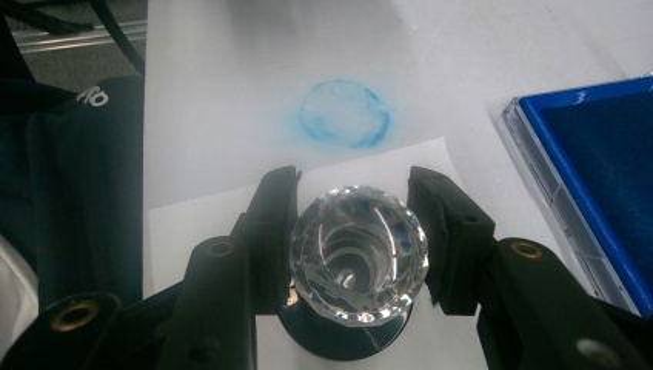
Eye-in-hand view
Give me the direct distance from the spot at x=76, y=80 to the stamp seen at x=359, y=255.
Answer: 124.7 cm
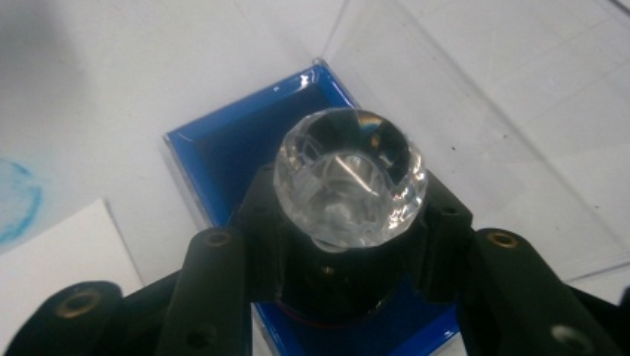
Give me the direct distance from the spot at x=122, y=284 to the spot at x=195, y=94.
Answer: 9.9 cm
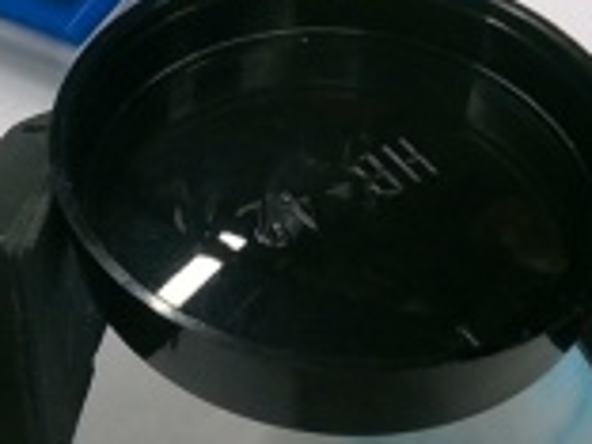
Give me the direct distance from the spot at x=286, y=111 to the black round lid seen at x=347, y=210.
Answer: 1.3 cm
